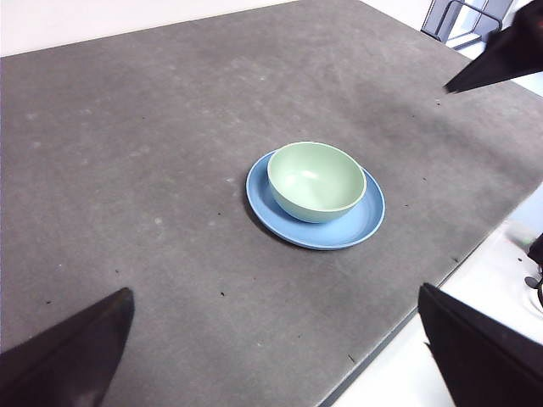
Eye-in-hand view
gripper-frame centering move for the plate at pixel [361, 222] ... Right: 114 millimeters; down: 141 millimeters
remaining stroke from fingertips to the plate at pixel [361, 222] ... 388 millimeters
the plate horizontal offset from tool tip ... Right: 114 millimeters
